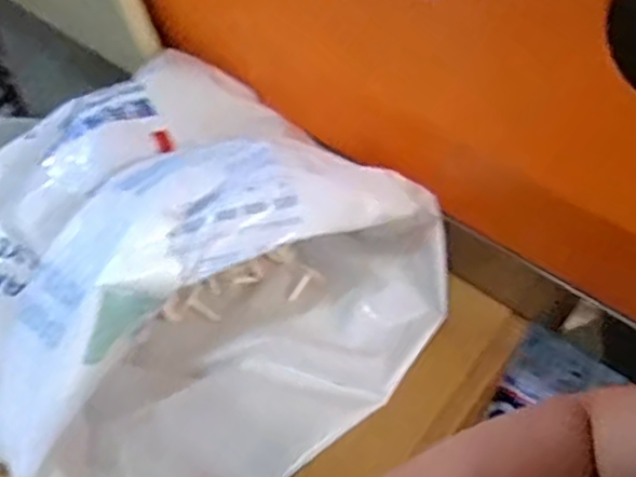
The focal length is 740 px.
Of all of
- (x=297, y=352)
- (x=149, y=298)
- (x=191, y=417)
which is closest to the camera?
(x=149, y=298)

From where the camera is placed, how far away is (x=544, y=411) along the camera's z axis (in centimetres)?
40.5

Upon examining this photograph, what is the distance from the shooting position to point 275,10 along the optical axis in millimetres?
687

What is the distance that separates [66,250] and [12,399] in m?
0.124

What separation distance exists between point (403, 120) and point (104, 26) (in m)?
0.361

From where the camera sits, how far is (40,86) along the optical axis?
142.0 centimetres

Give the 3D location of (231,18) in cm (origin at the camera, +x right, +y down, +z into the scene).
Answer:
(-8.4, -21.3, 73.1)

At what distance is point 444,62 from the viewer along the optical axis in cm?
59.9

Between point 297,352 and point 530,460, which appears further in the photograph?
point 297,352

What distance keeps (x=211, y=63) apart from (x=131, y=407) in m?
0.369

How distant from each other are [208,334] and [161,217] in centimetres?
23.1

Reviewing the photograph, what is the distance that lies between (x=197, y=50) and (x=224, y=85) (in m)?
0.062

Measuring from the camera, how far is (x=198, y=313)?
0.764 meters

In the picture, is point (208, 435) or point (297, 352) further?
point (297, 352)

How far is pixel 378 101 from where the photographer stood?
68.9 cm

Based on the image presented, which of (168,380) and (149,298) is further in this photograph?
(168,380)

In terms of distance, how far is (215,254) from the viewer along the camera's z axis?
21.67 inches

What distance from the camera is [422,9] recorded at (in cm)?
57.2

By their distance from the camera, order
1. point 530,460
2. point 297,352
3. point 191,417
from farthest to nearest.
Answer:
point 297,352
point 191,417
point 530,460

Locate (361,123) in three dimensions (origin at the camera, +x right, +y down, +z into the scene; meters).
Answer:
(0.043, -0.112, 0.728)

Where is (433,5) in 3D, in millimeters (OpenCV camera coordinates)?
(88, -176, 564)

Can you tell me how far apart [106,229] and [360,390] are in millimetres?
293

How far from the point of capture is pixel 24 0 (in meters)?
0.914
